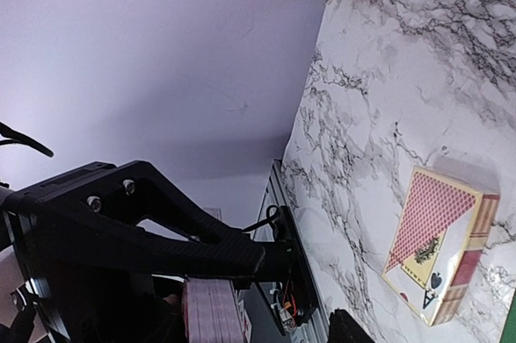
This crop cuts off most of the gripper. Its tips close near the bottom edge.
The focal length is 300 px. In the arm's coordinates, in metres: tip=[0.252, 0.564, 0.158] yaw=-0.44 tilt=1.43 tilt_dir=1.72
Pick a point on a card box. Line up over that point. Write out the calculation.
Card box: at (439, 239)
Where the gripper would land: (499, 293)
Gap right in the picture ≈ -0.022 m
Gap up in the picture ≈ 0.043 m
Picture right, in the arm's axes = (cos(yaw), sin(yaw)) = (cos(-0.44), sin(-0.44)) = (0.905, -0.426)
Picture up, in the arm's axes = (-sin(yaw), cos(yaw)) = (0.426, 0.905)
Move = gap right × picture right + gap up × picture up = -0.022 × (0.905, -0.426) + 0.043 × (0.426, 0.905) = (-0.002, 0.048) m
Goal = tip + move = (0.252, 0.564) + (-0.002, 0.048) = (0.250, 0.612) m
Distance to move = √((-0.002)² + 0.048²) = 0.048 m
Lined up to begin with (within 0.02 m)? 0.048 ≥ 0.02, so no
